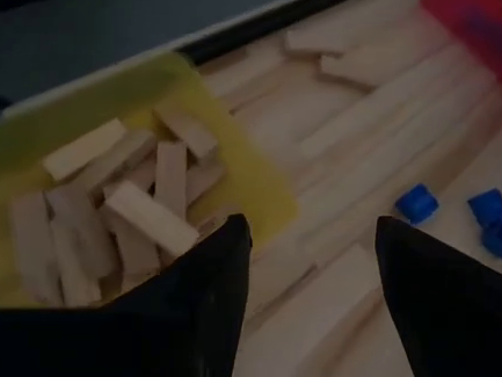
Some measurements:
**Question:** Would the small blue brick @ (415, 204) have to shift right in the image to move horizontally toward the tan wooden block @ (37, 266)?
**Answer:** no

**Question:** Of the two ends of the x-interval covering the tan wooden block @ (37, 266) and the small blue brick @ (415, 204), which, right or left, is set by the small blue brick @ (415, 204)?
**Answer:** right

